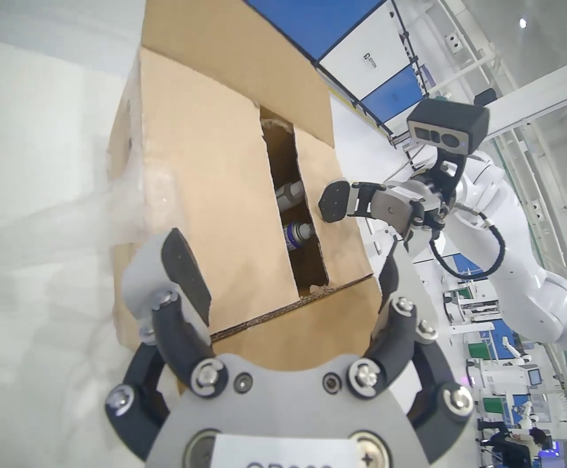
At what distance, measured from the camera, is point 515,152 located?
4.63 metres

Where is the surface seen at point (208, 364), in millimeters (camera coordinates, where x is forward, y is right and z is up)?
(62, -24, -39)

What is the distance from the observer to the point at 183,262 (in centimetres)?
9.8

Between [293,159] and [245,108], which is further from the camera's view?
[293,159]

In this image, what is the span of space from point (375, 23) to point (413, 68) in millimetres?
1130

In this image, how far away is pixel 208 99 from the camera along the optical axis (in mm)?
195

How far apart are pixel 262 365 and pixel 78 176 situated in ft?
0.96

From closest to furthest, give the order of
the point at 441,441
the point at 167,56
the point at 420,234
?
1. the point at 441,441
2. the point at 167,56
3. the point at 420,234

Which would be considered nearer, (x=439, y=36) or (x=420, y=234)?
(x=420, y=234)

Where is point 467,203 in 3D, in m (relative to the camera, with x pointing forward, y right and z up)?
(0.277, 0.244, 0.042)

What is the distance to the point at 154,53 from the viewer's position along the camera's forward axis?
164 millimetres

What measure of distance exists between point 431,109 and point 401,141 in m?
5.60

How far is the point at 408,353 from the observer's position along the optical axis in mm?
70

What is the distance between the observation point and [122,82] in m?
0.30

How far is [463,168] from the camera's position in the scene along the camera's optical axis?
234 mm

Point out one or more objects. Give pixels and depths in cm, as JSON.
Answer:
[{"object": "bottle", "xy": [289, 193], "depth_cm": 34.0}]

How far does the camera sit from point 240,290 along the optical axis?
162 millimetres

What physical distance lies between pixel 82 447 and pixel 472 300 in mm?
5914
